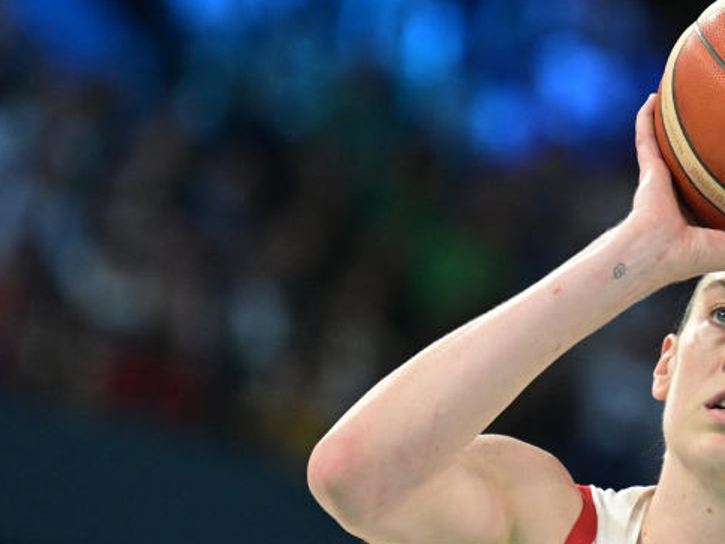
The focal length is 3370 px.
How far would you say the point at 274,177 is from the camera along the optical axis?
1745cm

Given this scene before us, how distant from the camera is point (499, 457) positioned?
658 centimetres

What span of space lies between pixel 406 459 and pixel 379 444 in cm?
5

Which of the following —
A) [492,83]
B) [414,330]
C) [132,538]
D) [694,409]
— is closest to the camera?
[694,409]

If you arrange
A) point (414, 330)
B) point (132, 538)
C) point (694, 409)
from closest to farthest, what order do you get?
point (694, 409) < point (132, 538) < point (414, 330)

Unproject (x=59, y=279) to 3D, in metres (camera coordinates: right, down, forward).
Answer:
(-1.30, 0.03, 14.51)

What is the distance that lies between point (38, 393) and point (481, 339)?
8.01 meters

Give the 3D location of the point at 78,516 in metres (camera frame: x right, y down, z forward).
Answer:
(-1.17, 1.01, 13.94)

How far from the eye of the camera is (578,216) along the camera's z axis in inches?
766

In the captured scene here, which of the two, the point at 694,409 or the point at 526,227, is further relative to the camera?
the point at 526,227

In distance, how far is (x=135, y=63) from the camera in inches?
727

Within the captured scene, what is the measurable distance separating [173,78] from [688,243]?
12.2 metres

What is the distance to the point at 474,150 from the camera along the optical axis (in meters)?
19.8

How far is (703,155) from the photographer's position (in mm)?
6383

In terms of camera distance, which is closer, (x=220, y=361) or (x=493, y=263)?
(x=220, y=361)

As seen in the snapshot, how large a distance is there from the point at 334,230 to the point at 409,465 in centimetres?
1123

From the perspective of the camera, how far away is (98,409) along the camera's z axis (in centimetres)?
1408

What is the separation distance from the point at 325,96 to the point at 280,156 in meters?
1.12

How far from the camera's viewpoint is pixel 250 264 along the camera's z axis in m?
16.0

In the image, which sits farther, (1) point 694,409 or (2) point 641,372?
(2) point 641,372

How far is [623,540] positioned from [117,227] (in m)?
8.56

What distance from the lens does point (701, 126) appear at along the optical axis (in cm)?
640

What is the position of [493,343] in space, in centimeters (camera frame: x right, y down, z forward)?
(23, 13, 597)
